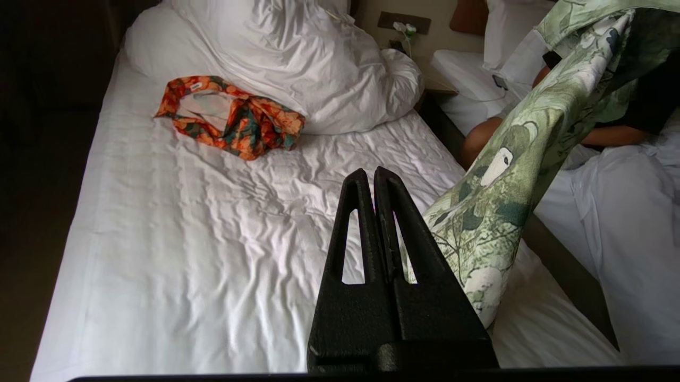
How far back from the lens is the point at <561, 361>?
Roughly 0.74m.
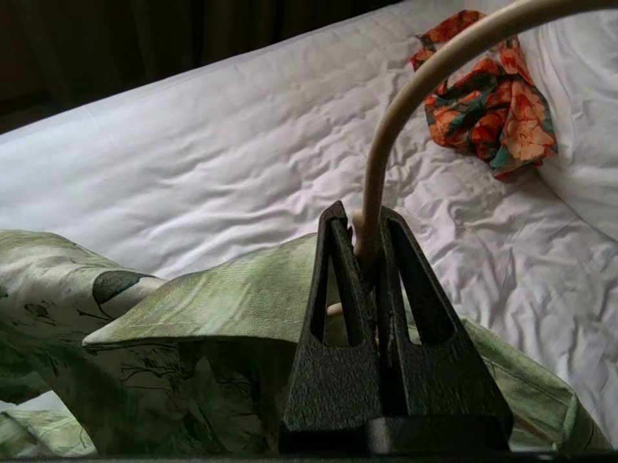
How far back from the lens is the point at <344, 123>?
Roughly 0.81m.
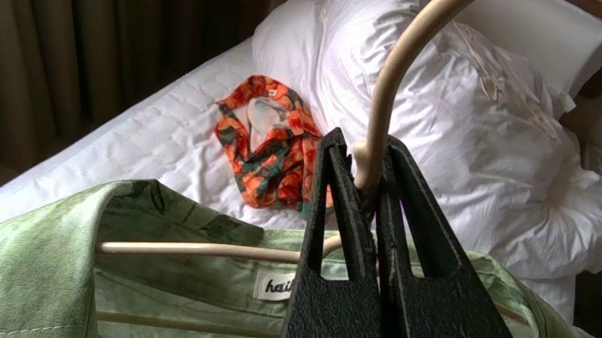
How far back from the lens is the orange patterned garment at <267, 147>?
Roughly 0.99m.
